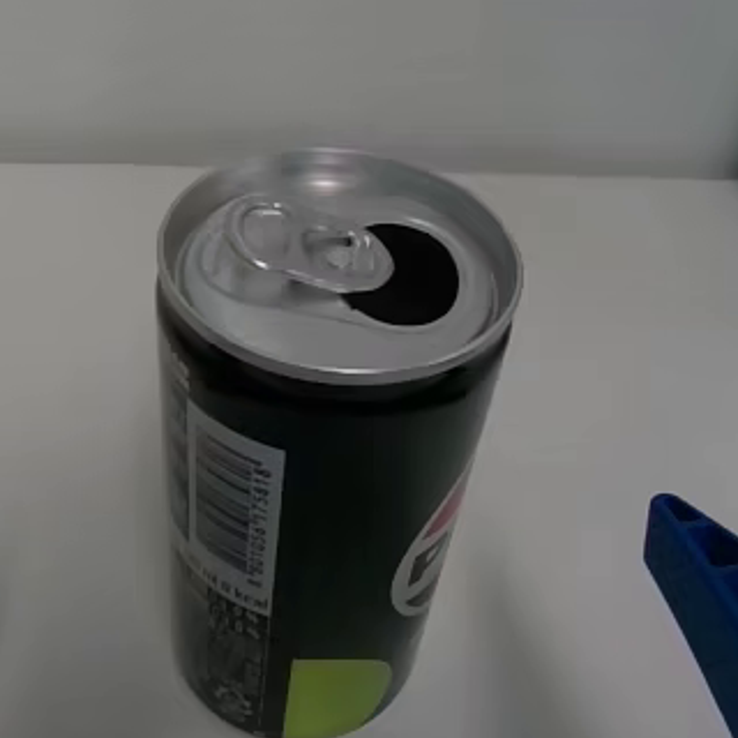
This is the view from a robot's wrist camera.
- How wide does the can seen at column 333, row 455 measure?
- 0.047 m or so.
